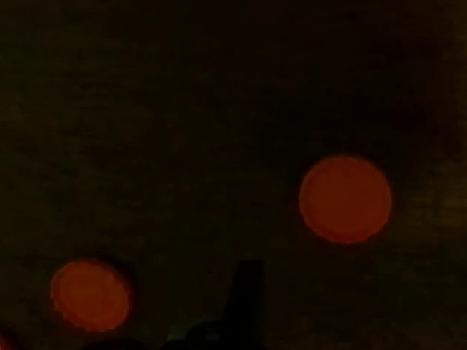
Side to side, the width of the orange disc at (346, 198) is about 3.1cm.
